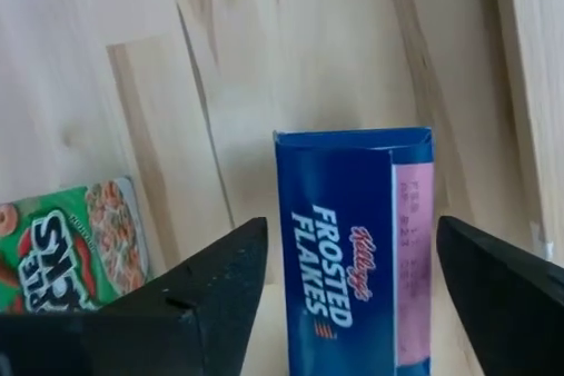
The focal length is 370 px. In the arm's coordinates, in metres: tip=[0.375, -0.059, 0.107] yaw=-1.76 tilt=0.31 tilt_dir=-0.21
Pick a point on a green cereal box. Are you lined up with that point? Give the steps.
Green cereal box: pixel (60, 258)
Spot straight below the gripper: (364, 236)
Gap right in the image ≈ -0.117 m
Gap up in the image ≈ -0.016 m
Image right, in the arm's axes = (cos(yaw), sin(yaw)) = (cos(-1.76), sin(-1.76)) = (-0.188, -0.982)
Image up, in the arm's axes = (-sin(yaw), cos(yaw)) = (0.982, -0.188)
Move = gap right × image right + gap up × image up = -0.117 × (-0.188, -0.982) + (-0.016) × (0.982, -0.188) = (0.006, 0.118) m
Target = tip + move = (0.375, -0.059) + (0.006, 0.118) = (0.381, 0.059) m
Length of the move = √(0.006² + 0.118²) = 0.118 m
Lined up (within 0.02 m)? 0.118 ≥ 0.02, so no
